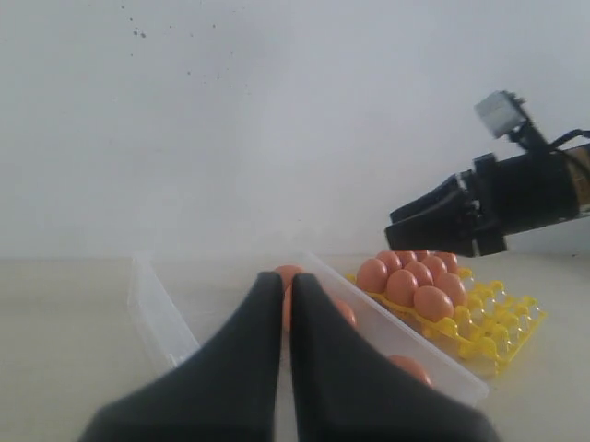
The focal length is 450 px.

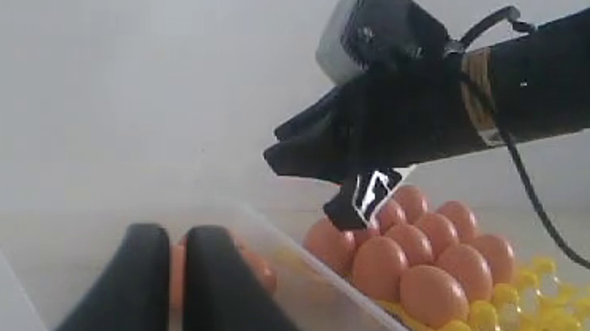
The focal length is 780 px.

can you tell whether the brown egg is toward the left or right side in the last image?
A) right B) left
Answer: A
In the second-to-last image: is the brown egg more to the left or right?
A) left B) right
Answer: B
